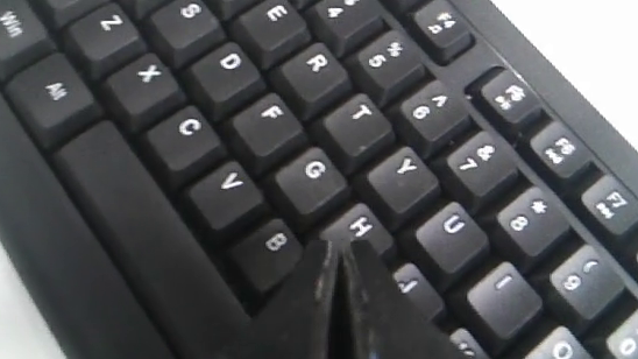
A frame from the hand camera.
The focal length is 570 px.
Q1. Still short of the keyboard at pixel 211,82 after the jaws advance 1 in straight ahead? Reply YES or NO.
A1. YES

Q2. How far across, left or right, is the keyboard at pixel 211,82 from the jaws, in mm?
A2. Something like 32 mm left.

